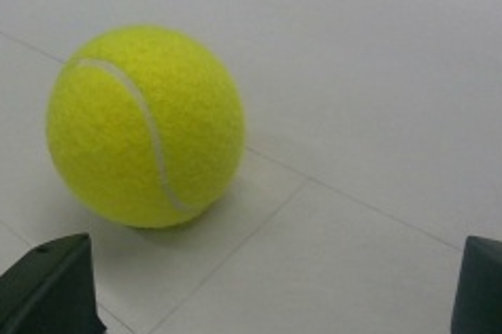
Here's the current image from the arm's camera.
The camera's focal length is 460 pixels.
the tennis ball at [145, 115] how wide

~6.1 centimetres.

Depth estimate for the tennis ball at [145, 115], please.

~13.1 centimetres.

